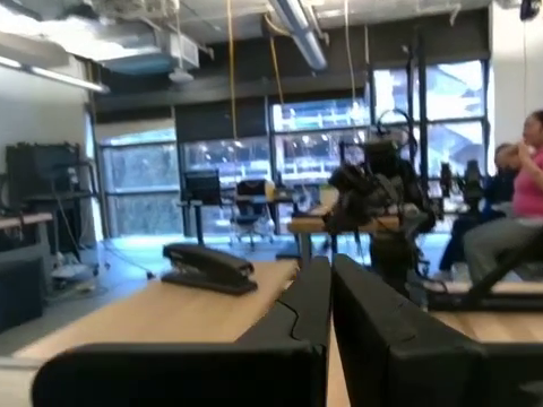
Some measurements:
Please tell me whether the point at (204, 323) or the point at (24, 84) is farther from the camera.

the point at (24, 84)

Which object, the point at (481, 63) or the point at (501, 331), has more distance to the camera?

the point at (481, 63)

how far away is the point at (165, 165) from the camera in this shot
Report lengths in meters.

5.11 m

i need the depth for the point at (477, 70)
Report lengths in meters.

4.11 m

Is the gap between the camera and the point at (248, 195) smaller than 3 m? Yes or no?

no

What is the distance between the point at (477, 70) and the point at (204, 323), measured point to point (meters)?

4.78 m

What is the distance between the point at (24, 84) and the point at (165, 165), measured point to point (meters)?

1.77 m

